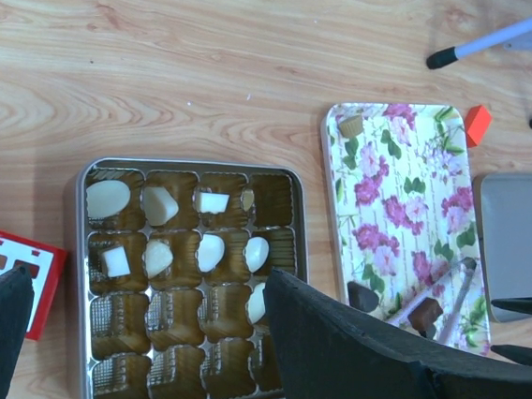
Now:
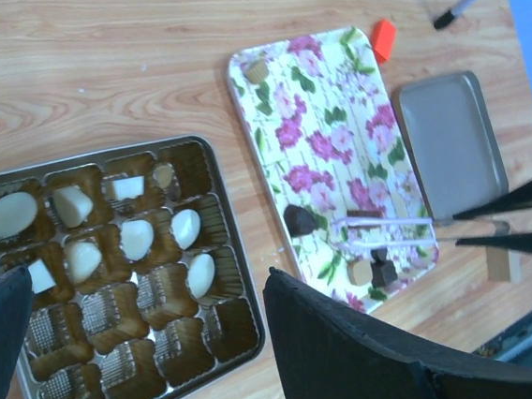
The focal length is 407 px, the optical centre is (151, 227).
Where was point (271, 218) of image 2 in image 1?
[332, 267]
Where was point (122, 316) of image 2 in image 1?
[175, 321]
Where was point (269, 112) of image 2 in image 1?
[353, 167]
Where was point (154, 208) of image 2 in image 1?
[233, 227]
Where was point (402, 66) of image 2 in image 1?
[489, 154]
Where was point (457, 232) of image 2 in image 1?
[511, 332]
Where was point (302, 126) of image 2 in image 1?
[381, 188]
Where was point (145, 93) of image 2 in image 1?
[244, 120]
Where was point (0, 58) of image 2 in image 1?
[126, 57]
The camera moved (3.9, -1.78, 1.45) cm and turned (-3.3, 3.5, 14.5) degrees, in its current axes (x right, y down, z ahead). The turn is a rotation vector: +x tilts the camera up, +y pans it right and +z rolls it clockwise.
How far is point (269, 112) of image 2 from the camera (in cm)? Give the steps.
In image 1: (353, 167)
Lens distortion: small
Corrected for the turn = (353, 167) rotated by (3.3, -3.5, -14.5) degrees = (302, 100)
Shift in x = 302 - 269 = 33 px
Pixels from centre = 302 - 151 = 151 px
Depth = (focal length * move right - pixels from centre * move ahead) / shift = (407 * 3.9 - 151 * 1.45) / 33 = (1587.3 - 218.95) / 33 = 1368.35 / 33 = 41.5 cm
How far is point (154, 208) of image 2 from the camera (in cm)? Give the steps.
In image 1: (233, 227)
Lens distortion: small
Corrected for the turn = (233, 227) rotated by (3.3, -3.5, -14.5) degrees = (202, 187)
Shift in x = 202 - 154 = 48 px
Pixels from centre = 202 - 151 = 51 px
Depth = (focal length * move right - pixels from centre * move ahead) / shift = (407 * 3.9 - 51 * 1.45) / 48 = (1587.3 - 73.95) / 48 = 1513.35 / 48 = 31.5 cm
